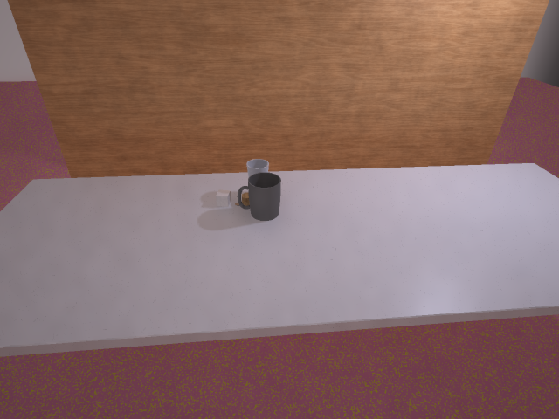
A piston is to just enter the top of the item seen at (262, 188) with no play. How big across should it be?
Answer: 8.6 cm
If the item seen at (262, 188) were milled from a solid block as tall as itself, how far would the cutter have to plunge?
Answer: 10.3 cm
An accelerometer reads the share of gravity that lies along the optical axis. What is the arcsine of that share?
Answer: 33 deg
